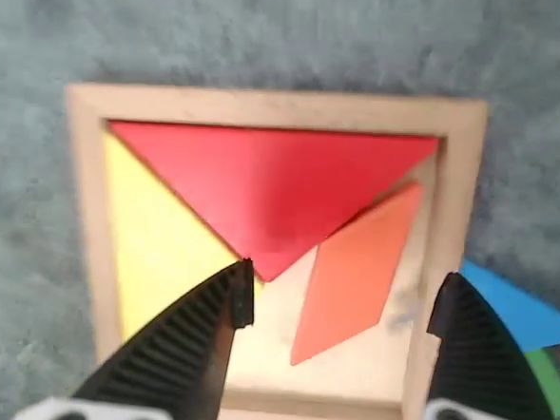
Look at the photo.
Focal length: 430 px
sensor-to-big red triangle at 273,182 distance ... 13.4 centimetres
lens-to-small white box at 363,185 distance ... not visible
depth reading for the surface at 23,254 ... 16.1 centimetres
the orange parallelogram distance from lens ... 14.1 centimetres
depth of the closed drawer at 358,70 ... not in frame
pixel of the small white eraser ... not in view
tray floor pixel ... 263,344
